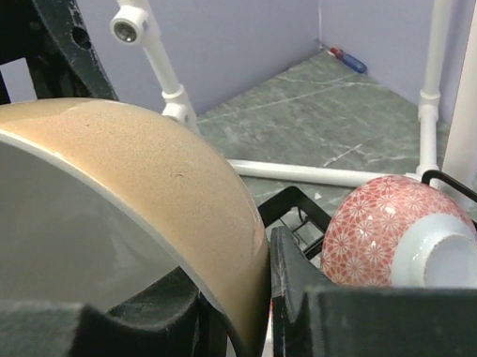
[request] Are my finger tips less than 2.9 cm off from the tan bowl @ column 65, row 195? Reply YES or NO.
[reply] NO
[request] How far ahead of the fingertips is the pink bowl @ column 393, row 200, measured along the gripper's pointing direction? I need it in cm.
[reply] 7.4 cm
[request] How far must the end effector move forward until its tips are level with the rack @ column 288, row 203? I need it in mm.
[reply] 280 mm
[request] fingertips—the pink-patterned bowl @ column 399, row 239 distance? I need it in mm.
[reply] 122 mm
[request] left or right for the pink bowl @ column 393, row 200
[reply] Right
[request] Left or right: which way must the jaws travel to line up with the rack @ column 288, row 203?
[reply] Right
